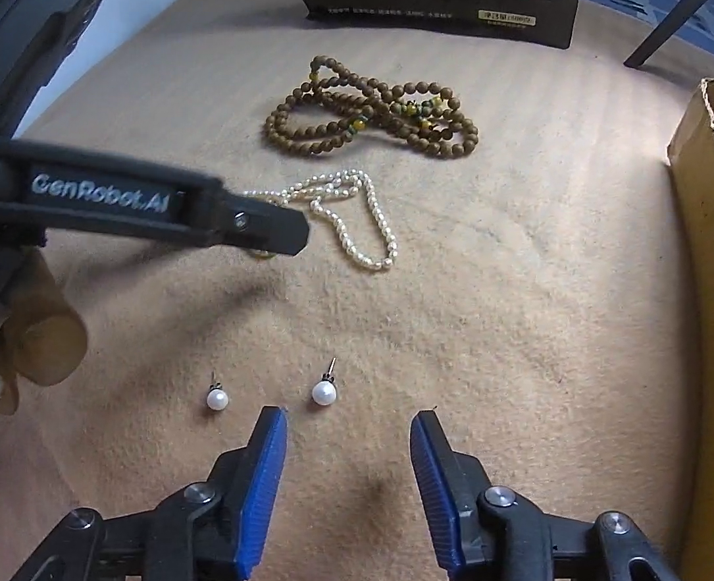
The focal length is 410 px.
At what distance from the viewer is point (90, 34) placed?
0.362 meters

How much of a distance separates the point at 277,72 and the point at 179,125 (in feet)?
0.273

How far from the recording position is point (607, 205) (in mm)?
176

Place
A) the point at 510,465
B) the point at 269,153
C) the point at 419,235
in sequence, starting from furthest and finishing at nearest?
1. the point at 269,153
2. the point at 419,235
3. the point at 510,465

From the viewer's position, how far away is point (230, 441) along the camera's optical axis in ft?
0.475

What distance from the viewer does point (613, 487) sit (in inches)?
4.49

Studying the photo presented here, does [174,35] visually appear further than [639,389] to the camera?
Yes

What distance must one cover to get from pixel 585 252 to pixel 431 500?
13.6cm

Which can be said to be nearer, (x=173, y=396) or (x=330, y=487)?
(x=330, y=487)

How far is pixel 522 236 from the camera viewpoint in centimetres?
17.2

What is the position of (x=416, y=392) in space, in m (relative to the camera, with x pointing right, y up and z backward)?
(0.022, -0.037, -0.145)

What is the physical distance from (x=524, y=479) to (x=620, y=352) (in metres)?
0.066

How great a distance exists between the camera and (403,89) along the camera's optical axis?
0.672ft

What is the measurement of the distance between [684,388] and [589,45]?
0.298 m

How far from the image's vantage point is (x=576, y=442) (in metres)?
0.125

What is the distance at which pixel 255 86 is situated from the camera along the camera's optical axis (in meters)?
0.268

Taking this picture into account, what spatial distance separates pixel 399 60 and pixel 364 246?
17.2cm

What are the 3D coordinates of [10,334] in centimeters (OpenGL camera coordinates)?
(-10.7, -1.2, -9.1)

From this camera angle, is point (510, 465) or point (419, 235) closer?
point (510, 465)

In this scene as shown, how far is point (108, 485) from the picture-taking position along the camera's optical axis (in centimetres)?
14.0

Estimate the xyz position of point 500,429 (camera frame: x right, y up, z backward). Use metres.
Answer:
(0.052, -0.049, -0.133)

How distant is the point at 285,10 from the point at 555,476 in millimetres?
446

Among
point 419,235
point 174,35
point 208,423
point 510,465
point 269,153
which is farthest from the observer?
point 174,35
